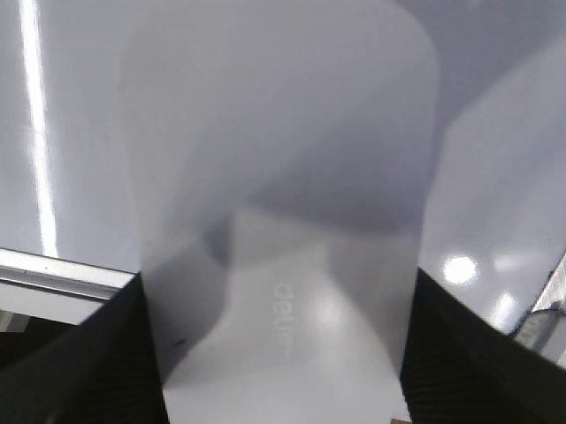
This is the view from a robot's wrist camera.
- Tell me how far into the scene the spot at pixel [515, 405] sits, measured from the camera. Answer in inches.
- 2.5 in
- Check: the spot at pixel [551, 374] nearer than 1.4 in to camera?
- No
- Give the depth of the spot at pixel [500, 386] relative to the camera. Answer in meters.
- 0.066 m
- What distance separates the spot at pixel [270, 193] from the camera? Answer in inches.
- 3.5 in
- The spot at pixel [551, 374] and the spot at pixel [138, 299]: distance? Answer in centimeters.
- 7.8 cm
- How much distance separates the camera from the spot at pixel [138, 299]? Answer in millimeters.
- 95 mm
